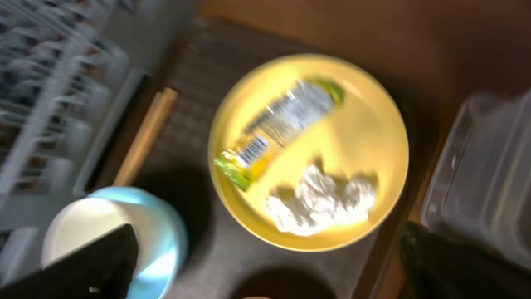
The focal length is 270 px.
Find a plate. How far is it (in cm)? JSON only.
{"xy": [357, 139], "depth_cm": 26.6}
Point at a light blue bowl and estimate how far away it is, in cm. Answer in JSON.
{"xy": [152, 281], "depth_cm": 24.5}
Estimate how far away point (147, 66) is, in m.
0.297
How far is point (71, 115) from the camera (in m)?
0.245
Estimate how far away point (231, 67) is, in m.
0.306
